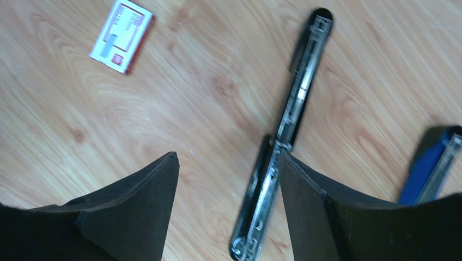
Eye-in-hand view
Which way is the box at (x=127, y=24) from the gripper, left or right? left
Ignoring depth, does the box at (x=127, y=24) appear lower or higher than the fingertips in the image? higher
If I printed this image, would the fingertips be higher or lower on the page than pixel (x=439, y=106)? lower
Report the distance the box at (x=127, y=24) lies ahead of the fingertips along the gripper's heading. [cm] 15.1cm
